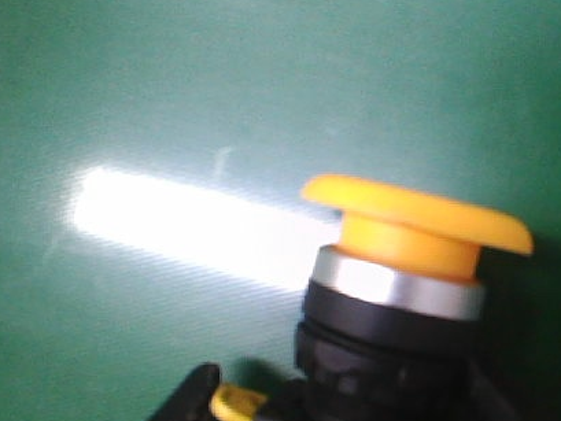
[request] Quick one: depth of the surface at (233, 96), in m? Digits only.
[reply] 0.145
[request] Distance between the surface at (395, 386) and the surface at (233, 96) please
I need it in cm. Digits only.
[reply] 7.4
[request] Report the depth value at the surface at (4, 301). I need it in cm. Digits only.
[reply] 15.1
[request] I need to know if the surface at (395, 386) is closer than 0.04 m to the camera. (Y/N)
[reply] N
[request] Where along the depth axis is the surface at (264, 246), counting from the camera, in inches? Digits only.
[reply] 5.5
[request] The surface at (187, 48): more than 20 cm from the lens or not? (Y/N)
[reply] N
